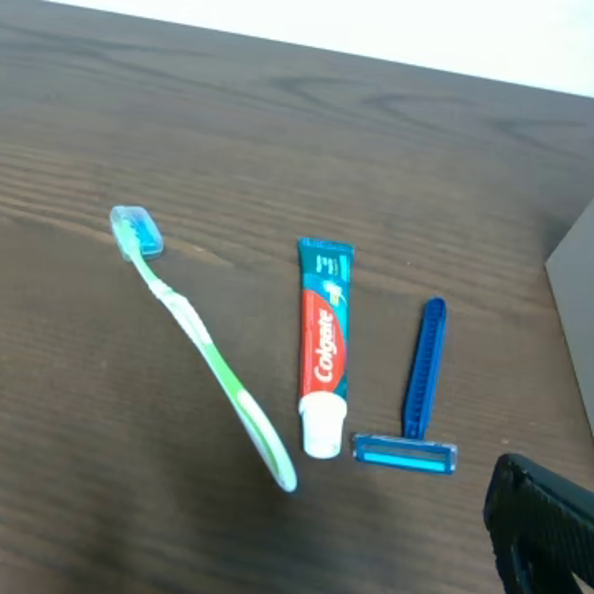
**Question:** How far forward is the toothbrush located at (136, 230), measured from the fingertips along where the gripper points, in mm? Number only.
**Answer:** 232

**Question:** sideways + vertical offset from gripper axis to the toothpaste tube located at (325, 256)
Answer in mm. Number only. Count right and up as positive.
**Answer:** 63, -47

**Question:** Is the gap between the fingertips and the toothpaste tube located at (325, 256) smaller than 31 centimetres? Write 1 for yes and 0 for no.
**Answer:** 1

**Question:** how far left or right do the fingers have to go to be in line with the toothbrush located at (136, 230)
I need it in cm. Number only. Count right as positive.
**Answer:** -5.1

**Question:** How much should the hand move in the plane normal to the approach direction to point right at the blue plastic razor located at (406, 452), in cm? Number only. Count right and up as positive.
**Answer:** 8.4, -9.7

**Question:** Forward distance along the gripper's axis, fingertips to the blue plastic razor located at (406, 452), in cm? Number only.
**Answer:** 11.6

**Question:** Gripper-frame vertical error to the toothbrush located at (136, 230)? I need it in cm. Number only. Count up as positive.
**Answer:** -3.2

